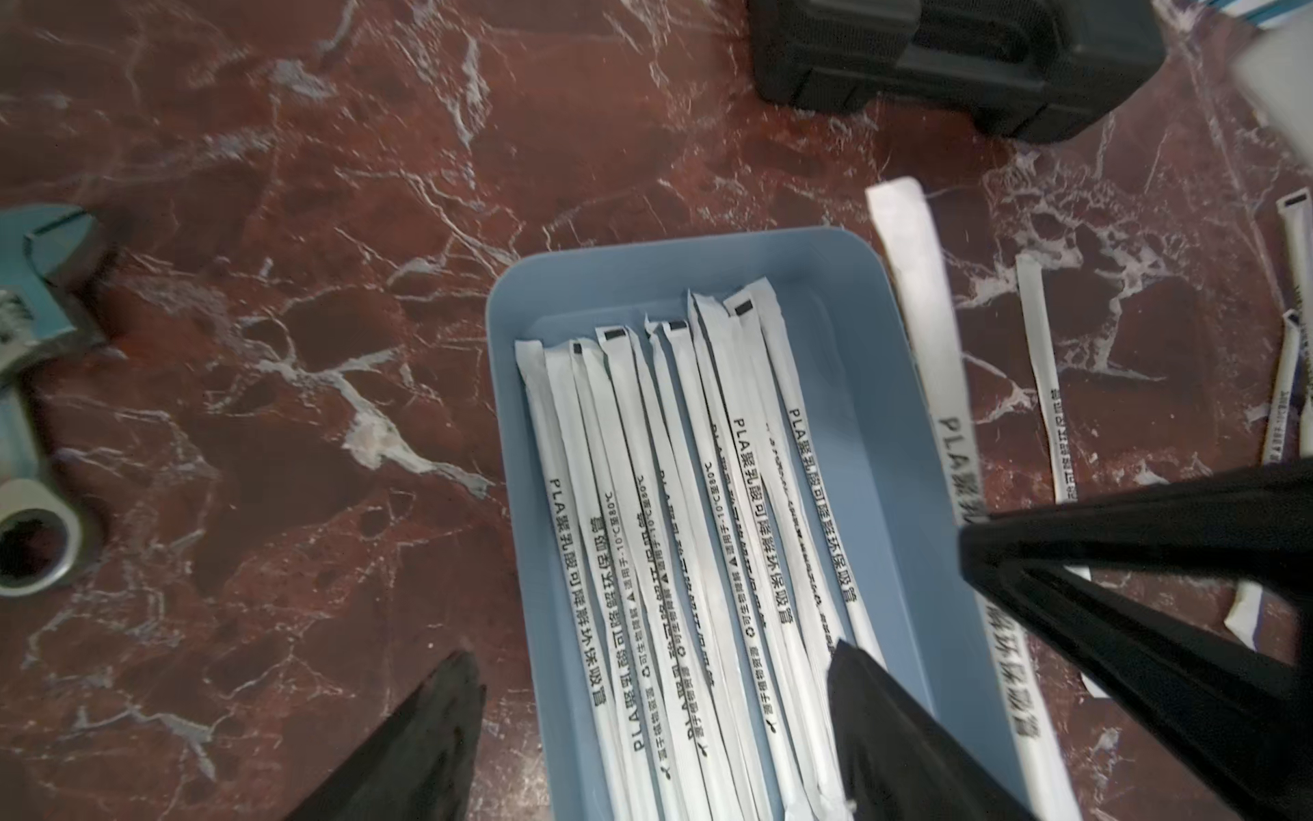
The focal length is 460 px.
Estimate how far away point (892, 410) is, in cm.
23.1
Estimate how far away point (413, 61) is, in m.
0.250
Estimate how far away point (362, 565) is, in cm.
19.4
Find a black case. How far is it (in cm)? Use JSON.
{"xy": [1037, 63], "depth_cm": 26.8}
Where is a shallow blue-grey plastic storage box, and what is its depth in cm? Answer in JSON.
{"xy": [567, 292], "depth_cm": 21.5}
